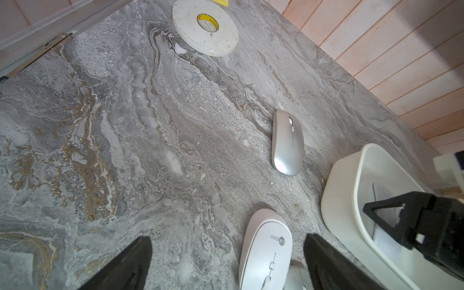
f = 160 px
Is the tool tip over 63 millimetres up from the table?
yes
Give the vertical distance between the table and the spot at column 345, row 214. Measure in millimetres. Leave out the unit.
48
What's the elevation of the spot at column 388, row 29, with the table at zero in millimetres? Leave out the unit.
97
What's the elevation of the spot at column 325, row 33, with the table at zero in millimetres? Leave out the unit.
19
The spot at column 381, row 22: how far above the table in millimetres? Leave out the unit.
98
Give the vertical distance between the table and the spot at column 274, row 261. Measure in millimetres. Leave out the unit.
29
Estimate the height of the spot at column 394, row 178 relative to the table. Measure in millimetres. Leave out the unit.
51
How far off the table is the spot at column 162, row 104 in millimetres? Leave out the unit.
0
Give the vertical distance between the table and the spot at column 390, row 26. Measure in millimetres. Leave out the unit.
103
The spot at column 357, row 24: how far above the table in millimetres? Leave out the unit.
70
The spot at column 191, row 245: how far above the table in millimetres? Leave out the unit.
0
